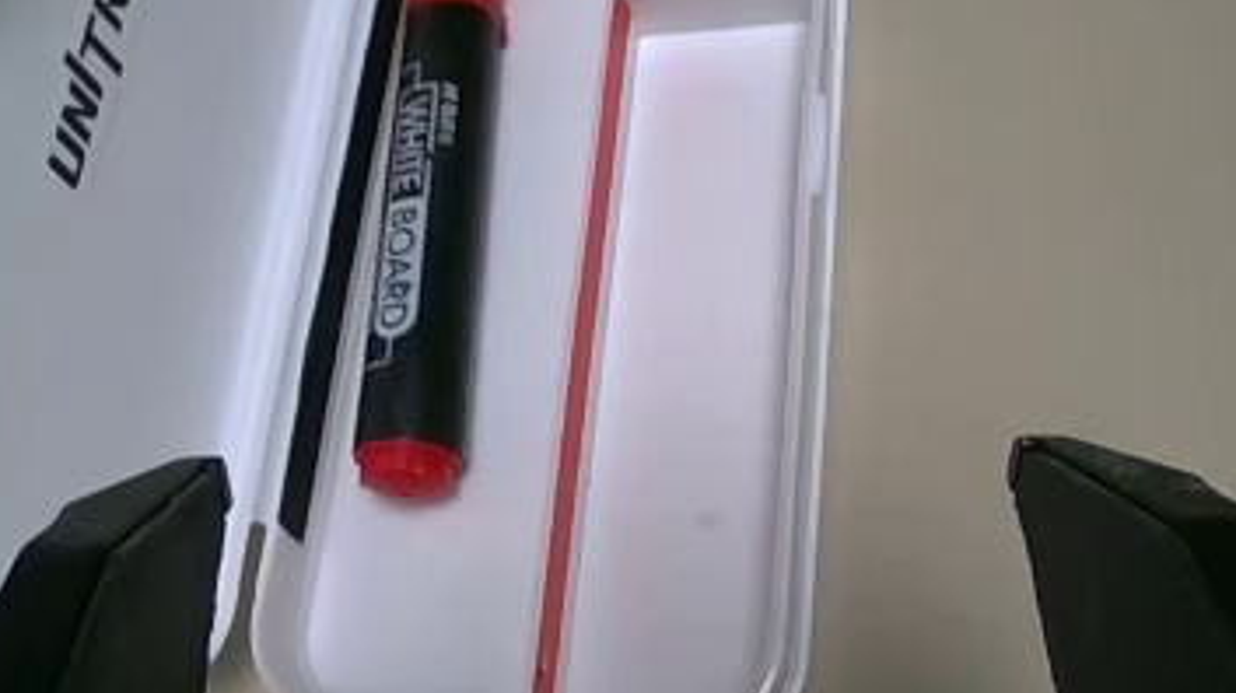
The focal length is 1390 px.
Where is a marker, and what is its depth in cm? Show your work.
Position in the image: (414, 425)
Edges: (386, 186), (483, 195)
Apparent span = sqrt((483 - 386)**2 + (195 - 186)**2) = 97 px
Real span ~ 1.7 cm
Depth = focal length * real span / apparent span = 1390 * 1.7 / 97 = 24.4 cm
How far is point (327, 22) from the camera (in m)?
0.260
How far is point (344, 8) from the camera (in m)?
0.261
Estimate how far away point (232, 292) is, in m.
0.236
